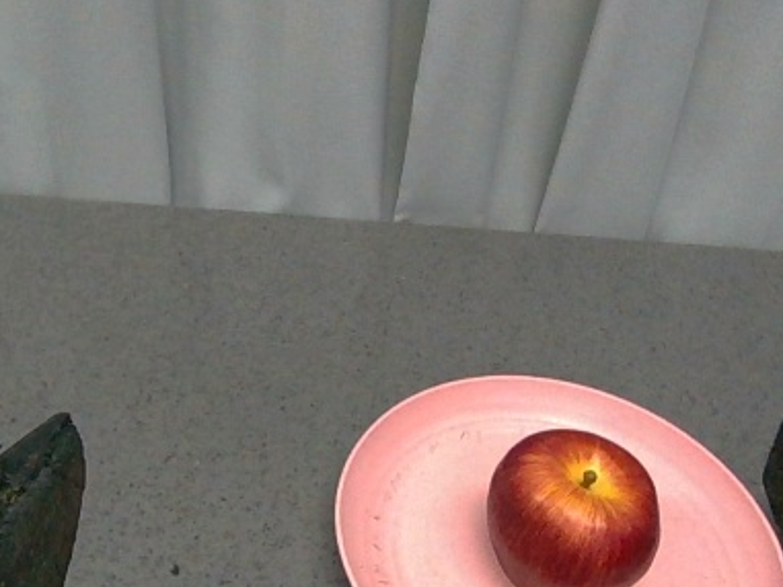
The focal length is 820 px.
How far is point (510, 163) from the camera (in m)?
0.71
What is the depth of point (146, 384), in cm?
53.3
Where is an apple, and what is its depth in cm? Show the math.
Location: (574, 499)
Opposite edges: (488, 521), (658, 521)
Apparent size = 658 - 488 = 170 px
True size ~ 7.7 cm
Depth = focal length * true size / apparent size = 820 * 7.7 / 170 = 37.1 cm
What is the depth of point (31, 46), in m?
0.66
